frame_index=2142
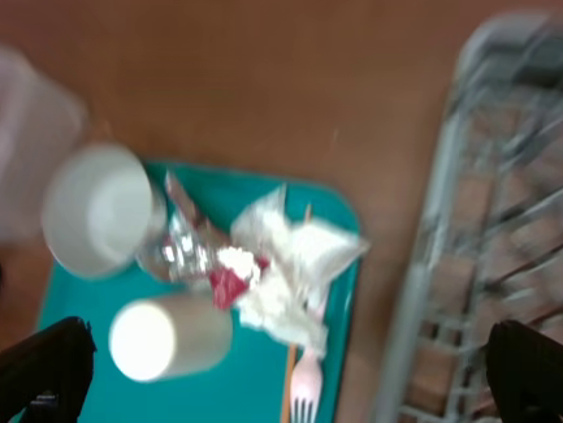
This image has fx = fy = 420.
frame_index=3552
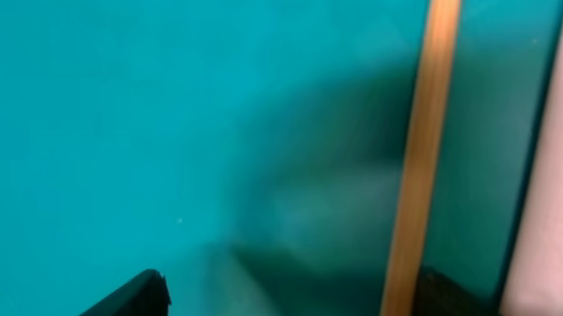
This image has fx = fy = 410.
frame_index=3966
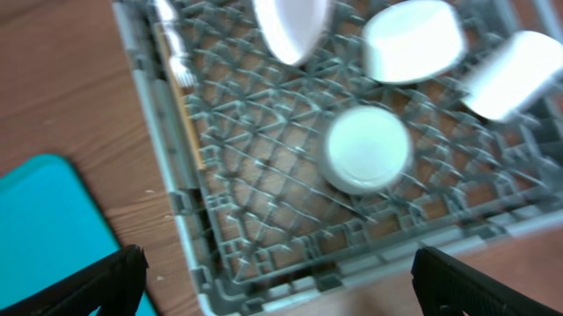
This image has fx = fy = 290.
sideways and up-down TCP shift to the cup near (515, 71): 11.6 inches right; 0.9 inches up
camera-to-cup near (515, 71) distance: 14.0 inches
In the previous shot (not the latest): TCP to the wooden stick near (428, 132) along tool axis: 0.9 inches
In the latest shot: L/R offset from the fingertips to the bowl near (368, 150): 4.0 inches right
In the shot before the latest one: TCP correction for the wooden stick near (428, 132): 1.3 inches right; 1.2 inches up
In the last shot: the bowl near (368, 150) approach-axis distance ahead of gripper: 9.3 inches
